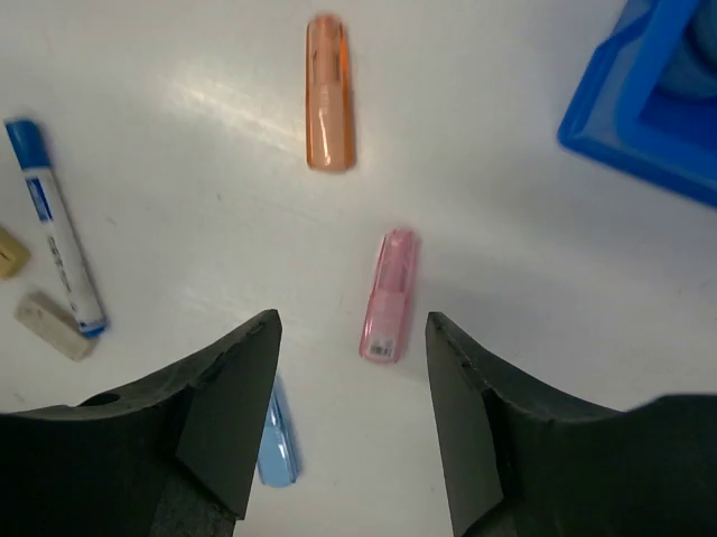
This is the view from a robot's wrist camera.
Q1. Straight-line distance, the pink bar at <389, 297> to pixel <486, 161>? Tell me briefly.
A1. The distance is about 3.9 inches.

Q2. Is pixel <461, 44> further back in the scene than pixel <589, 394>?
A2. nope

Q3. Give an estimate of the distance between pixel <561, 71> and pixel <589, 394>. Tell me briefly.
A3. I'd say 7.8 inches.

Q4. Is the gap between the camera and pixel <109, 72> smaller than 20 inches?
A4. yep

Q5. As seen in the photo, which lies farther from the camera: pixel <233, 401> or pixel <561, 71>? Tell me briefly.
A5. Probably pixel <561, 71>.

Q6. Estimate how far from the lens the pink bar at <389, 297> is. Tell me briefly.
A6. 10.8 inches or so.

